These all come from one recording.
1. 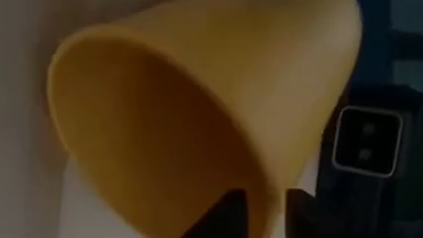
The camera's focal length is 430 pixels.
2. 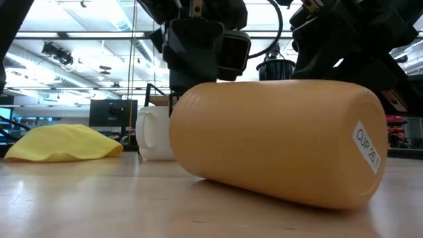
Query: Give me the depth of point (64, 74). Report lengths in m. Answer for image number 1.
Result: about 0.138 metres
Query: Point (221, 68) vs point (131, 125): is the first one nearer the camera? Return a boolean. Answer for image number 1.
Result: true
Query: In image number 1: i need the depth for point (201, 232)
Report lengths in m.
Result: about 0.077 metres
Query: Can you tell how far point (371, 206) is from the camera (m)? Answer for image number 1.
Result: about 0.281 metres
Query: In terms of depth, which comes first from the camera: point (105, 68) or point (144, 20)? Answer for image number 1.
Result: point (144, 20)
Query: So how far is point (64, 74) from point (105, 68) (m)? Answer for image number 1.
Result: about 0.018 metres
